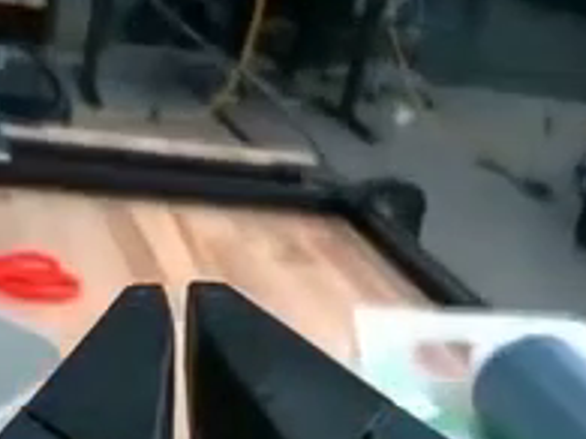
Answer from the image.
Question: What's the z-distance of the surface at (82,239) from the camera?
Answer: Approx. 66.3 cm

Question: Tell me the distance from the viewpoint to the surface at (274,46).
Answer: Approx. 405.5 cm

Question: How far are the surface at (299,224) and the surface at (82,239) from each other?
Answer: Approx. 19.9 cm

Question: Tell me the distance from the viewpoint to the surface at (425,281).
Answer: Approx. 71.5 cm

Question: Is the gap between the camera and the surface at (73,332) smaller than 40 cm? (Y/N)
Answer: N

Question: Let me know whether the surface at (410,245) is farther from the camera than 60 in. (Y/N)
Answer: N

